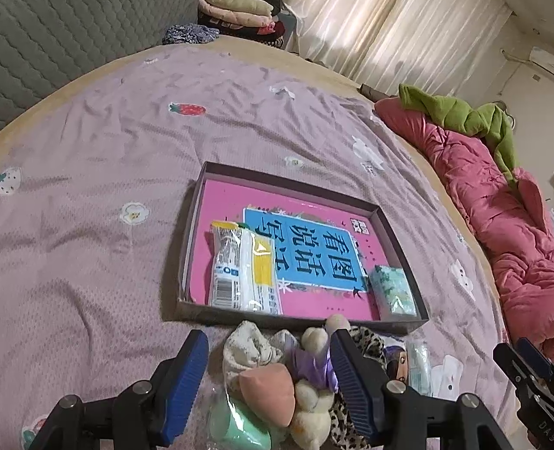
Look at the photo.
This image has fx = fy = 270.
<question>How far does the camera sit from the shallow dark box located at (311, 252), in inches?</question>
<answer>Approximately 13.6 inches.</answer>
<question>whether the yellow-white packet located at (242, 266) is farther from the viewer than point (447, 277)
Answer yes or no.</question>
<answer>no</answer>
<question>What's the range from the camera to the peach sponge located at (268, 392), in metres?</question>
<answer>The peach sponge located at (268, 392) sits about 0.160 metres away.</answer>
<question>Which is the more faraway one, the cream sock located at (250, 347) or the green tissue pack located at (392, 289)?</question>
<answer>It's the green tissue pack.</answer>
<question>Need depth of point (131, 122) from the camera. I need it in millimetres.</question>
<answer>Approximately 400 millimetres.</answer>
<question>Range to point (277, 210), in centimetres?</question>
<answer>38.5 centimetres.</answer>
